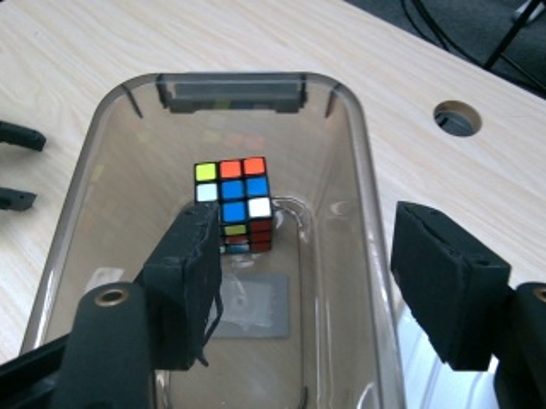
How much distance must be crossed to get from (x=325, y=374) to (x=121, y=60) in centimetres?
39.8

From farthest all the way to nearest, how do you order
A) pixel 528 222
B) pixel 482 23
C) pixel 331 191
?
pixel 482 23 → pixel 528 222 → pixel 331 191

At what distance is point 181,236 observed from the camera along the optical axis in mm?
82

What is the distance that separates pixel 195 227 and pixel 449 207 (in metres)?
0.309

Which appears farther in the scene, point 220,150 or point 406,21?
point 406,21

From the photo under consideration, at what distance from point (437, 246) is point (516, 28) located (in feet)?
3.925

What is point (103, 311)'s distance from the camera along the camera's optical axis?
0.063 meters

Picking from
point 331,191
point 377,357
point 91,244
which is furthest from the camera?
point 331,191

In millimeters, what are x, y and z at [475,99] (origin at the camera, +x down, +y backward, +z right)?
(-114, -398, 219)

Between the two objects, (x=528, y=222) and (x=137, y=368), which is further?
(x=528, y=222)

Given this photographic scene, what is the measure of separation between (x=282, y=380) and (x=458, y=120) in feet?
1.049

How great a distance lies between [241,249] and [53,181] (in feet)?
0.659

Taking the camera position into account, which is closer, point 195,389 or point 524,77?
point 195,389

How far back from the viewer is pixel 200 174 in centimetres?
28.2

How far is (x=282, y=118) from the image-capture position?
264mm

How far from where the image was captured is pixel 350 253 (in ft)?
0.676

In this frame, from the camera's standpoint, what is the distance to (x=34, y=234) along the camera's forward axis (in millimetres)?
330

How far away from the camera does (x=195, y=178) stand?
281mm

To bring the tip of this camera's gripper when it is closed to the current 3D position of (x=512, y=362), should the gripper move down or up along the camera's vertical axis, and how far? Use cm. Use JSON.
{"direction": "down", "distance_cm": 2.2}

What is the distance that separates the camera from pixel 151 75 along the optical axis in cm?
24.0

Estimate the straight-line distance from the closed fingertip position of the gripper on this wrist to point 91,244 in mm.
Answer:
144

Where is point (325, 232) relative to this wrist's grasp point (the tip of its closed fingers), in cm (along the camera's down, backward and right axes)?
(1.6, -18.7, 3.3)

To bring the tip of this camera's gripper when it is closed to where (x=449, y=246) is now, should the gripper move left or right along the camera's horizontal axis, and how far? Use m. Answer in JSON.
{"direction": "right", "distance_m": 0.027}

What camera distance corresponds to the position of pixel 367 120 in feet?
1.264

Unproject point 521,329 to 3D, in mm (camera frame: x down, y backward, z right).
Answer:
(21, -61, 41)

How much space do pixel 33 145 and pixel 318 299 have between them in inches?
12.10

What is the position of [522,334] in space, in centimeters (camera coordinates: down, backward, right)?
(2.1, -6.0, 4.1)
